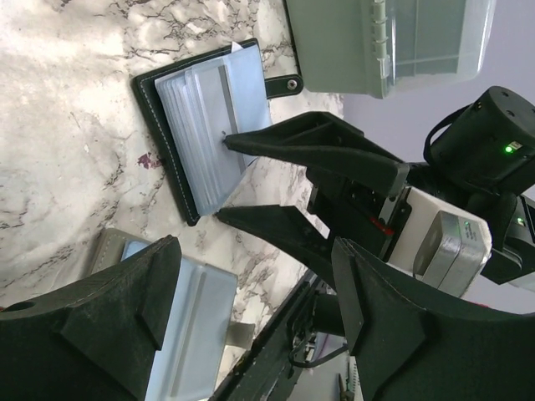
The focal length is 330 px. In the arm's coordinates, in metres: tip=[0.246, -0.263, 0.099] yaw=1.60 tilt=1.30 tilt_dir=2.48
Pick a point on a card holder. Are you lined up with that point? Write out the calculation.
Card holder: at (287, 85)
Going straight down, the gripper lands at: (126, 236)
Offset right in the picture ≈ 0.177 m
Offset up in the picture ≈ 0.131 m
Picture right, in the arm's axes = (cos(yaw), sin(yaw)) = (cos(1.60), sin(1.60)) = (-0.029, 1.000)
Picture up, in the arm's axes = (-sin(yaw), cos(yaw)) = (-1.000, -0.029)
Move = offset right * picture right + offset up * picture up = 0.177 * (-0.029, 1.000) + 0.131 * (-1.000, -0.029) = (-0.136, 0.173) m
New position = tip + move = (0.246, -0.263) + (-0.136, 0.173) = (0.110, -0.090) m
Length of the move = sqrt((-0.136)^2 + 0.173^2) = 0.220 m
Lined up (within 0.02 m)? 0.220 >= 0.02, so no
